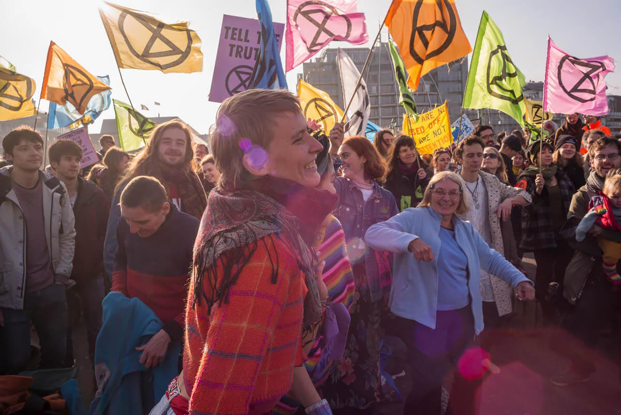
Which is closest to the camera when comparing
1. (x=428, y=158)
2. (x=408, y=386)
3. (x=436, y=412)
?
(x=436, y=412)

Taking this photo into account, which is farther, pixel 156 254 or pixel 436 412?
pixel 436 412

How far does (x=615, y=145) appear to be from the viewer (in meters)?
3.89

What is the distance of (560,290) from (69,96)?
736 centimetres

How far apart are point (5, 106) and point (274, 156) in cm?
721

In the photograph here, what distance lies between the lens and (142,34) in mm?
4445

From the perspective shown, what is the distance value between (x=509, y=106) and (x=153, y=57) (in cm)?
424

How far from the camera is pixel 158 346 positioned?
6.48ft

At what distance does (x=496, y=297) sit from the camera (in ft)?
11.3

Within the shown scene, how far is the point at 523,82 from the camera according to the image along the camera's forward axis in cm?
690

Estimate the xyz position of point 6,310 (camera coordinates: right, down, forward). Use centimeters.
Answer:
(-222, 76, 291)

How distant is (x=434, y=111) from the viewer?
8.52 meters

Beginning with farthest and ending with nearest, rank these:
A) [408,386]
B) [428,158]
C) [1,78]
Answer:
[428,158], [1,78], [408,386]

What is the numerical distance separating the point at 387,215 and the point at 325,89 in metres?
62.4

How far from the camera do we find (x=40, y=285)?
3074mm

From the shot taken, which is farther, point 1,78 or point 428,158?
point 428,158

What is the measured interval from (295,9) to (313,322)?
4.76 meters

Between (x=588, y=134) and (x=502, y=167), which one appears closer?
(x=502, y=167)

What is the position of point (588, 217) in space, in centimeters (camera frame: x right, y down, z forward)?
(239, 9, 343)

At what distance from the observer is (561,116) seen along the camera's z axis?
43.6m

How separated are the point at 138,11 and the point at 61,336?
138 inches

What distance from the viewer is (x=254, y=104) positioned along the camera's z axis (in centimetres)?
102

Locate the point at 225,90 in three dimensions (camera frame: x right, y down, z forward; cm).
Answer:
(-96, -132, 449)
